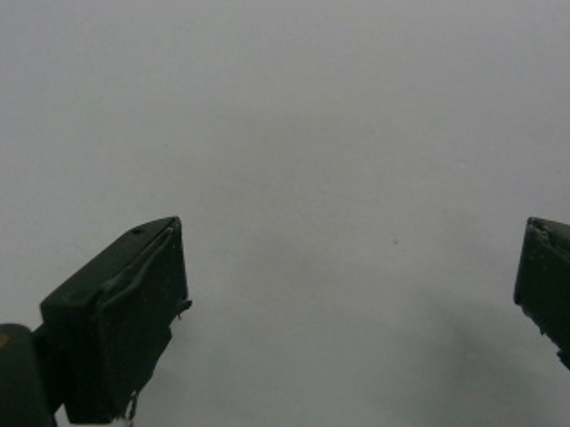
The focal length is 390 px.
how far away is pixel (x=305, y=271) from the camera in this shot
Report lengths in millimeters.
117 millimeters

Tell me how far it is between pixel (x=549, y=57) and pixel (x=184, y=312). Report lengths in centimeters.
19.1 centimeters

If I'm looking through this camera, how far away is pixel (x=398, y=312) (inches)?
4.4 inches

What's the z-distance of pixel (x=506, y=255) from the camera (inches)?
4.7 inches

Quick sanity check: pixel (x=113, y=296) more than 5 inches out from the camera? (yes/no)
no

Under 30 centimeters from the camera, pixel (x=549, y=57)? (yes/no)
yes

